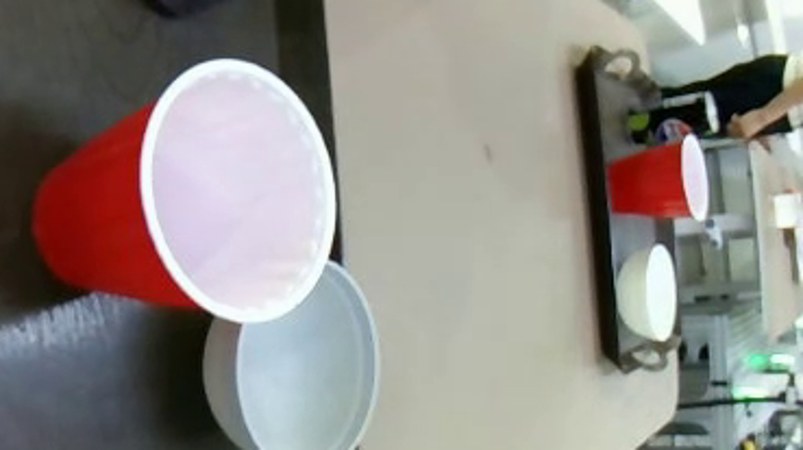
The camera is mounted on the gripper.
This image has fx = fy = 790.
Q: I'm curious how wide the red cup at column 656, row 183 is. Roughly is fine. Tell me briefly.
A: Somewhere near 83 mm.
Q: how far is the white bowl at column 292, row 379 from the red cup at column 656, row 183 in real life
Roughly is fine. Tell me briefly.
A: The distance is about 609 mm.
